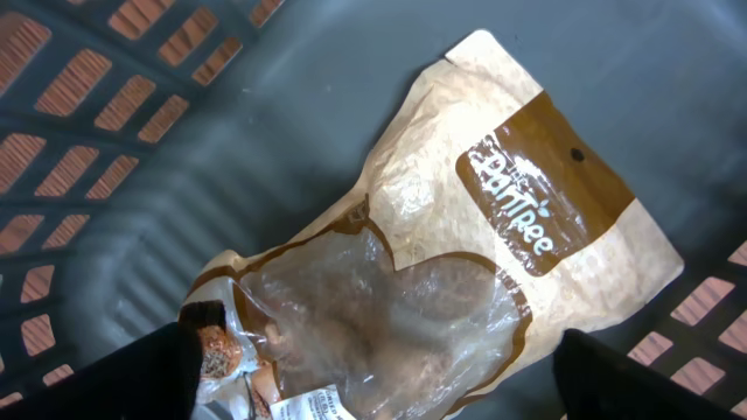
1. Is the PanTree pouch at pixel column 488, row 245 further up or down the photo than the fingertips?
up
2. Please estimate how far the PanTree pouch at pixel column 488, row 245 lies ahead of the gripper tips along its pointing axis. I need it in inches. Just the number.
2.8
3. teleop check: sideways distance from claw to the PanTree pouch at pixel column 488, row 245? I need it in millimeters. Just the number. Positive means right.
51
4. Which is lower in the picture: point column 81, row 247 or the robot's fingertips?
the robot's fingertips
